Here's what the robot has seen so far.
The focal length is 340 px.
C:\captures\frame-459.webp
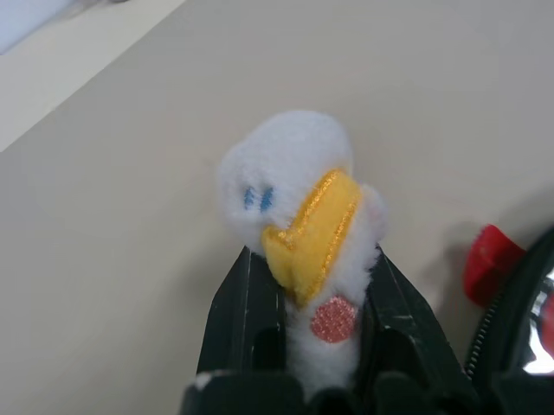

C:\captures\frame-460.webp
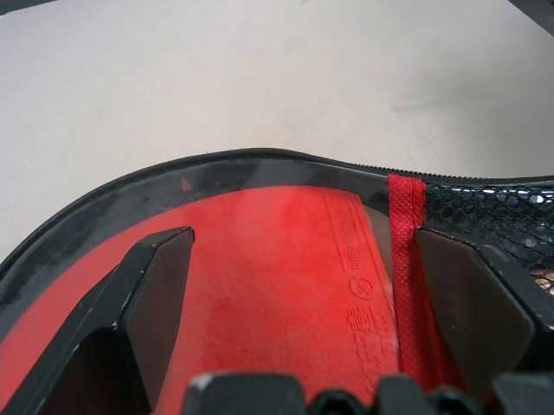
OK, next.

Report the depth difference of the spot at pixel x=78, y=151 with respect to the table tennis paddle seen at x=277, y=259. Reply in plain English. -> The spot at pixel x=78, y=151 sits 99 mm further back.
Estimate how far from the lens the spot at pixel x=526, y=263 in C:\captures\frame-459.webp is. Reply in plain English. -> Roughly 108 mm from the viewpoint.
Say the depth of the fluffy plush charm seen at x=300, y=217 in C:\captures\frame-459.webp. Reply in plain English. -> 68 mm or so.
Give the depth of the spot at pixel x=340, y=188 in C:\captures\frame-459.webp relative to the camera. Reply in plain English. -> Roughly 70 mm.
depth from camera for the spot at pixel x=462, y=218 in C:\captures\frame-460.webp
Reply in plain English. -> About 107 mm.
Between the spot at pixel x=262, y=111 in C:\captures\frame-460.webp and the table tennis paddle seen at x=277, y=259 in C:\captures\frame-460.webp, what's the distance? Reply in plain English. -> About 117 mm apart.
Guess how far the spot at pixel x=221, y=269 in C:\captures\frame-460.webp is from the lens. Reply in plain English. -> Roughly 118 mm from the viewpoint.
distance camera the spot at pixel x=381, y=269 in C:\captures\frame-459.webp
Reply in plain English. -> 73 mm or so.
